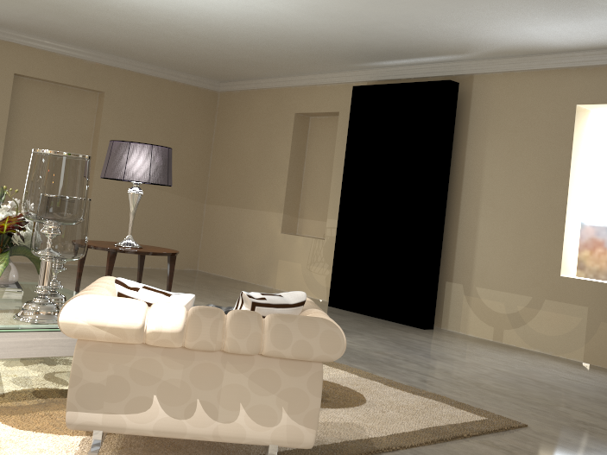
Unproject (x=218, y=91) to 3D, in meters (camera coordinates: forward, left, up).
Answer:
(9.48, 1.06, 1.70)

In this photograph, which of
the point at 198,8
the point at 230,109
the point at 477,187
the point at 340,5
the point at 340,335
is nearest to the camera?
the point at 340,335

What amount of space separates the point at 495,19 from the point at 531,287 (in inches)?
85.1

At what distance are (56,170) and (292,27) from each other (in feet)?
11.7

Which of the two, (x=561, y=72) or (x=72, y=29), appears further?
(x=72, y=29)

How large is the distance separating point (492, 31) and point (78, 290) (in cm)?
348

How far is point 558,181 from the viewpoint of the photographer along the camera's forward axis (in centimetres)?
601

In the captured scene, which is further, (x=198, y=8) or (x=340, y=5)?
(x=198, y=8)

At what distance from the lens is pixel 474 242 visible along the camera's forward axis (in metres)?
6.55

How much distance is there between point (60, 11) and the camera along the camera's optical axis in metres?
6.57

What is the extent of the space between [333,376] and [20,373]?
5.28 feet

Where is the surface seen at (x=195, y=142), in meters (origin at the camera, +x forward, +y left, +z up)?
(9.32, 1.32, 1.05)

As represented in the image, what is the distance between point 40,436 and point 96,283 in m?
0.56

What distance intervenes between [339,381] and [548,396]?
124 cm

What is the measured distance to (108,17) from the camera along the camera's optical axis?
21.6 ft

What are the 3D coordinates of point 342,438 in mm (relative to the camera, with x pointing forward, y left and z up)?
(3044, -150, -813)

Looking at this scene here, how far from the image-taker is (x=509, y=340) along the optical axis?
624 centimetres

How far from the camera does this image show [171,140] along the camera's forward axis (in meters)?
9.09

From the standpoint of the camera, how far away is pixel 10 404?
296 centimetres

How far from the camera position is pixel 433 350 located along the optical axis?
5.50 meters

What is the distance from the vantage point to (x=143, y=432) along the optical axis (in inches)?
90.9

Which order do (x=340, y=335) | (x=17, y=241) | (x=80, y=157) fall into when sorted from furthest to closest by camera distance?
1. (x=17, y=241)
2. (x=80, y=157)
3. (x=340, y=335)

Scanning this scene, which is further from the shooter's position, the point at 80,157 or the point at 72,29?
the point at 72,29
